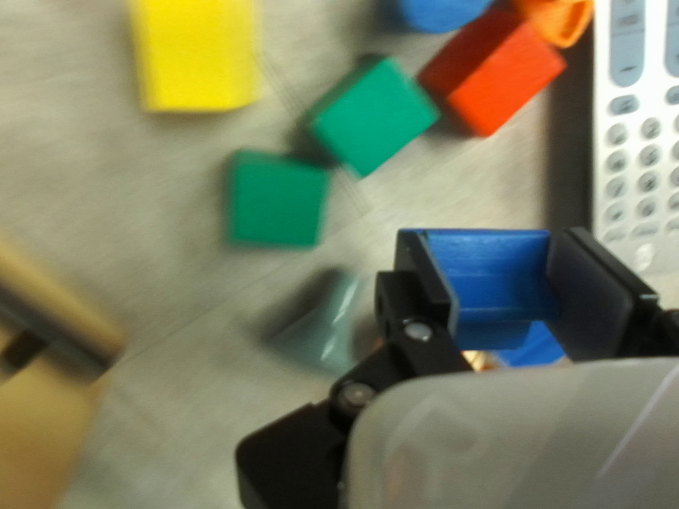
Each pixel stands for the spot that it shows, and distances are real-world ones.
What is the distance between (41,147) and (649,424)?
236 mm

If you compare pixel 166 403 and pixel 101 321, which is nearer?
pixel 101 321

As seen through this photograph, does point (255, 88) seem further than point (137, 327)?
No

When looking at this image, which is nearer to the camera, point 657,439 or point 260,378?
point 657,439

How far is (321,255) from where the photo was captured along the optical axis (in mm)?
255

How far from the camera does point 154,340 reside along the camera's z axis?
26.6 cm

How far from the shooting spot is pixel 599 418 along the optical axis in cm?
7.5

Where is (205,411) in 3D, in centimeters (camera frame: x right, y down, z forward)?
(-7.7, 9.1, 29.0)

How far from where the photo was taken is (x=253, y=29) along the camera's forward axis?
19.7cm

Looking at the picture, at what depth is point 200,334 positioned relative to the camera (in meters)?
0.267

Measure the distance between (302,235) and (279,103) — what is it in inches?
2.31

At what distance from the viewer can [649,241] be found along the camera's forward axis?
242 millimetres

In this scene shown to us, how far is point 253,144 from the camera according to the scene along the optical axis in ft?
0.744

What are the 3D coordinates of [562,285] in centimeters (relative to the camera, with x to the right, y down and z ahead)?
(6.4, 0.9, 15.1)

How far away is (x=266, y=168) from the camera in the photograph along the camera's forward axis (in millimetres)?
205

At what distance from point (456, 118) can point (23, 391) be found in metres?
0.203

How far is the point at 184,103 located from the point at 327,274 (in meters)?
0.112
